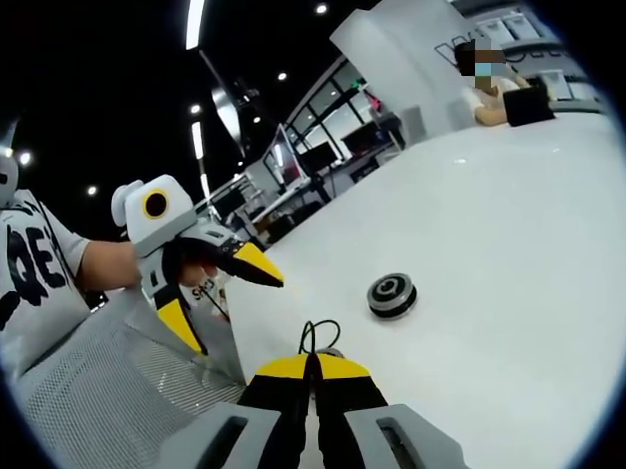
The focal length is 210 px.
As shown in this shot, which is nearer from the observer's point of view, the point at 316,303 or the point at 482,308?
the point at 482,308

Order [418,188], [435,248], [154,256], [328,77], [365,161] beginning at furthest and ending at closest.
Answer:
[328,77], [365,161], [418,188], [435,248], [154,256]

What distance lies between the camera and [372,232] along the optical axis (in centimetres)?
34.4

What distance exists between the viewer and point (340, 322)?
195mm

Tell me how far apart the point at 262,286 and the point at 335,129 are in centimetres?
385.4

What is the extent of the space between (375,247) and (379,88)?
252.9 cm

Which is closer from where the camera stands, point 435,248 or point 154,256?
point 154,256

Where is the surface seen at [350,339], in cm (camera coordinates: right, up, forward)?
(3.3, -9.1, 16.7)

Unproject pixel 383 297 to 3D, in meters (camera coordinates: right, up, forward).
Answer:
(0.059, -0.052, 0.165)

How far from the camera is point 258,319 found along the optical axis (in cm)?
29.3

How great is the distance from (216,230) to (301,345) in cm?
14.2

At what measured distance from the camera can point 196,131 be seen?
7.626 feet

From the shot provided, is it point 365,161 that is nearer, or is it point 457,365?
point 457,365

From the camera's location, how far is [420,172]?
49.6 cm

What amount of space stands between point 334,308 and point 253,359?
0.374 feet

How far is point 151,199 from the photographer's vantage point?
15.7 cm

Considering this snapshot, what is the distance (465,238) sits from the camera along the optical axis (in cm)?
18.8

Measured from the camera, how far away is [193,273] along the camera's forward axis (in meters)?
0.222

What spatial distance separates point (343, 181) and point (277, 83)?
216.6 cm

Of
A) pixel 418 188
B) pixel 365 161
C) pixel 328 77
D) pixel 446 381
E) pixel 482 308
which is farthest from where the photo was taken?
pixel 328 77

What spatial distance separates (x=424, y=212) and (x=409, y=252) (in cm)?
10.3

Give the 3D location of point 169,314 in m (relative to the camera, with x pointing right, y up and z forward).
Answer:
(-0.105, -0.056, 0.120)

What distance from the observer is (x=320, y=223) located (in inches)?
23.18
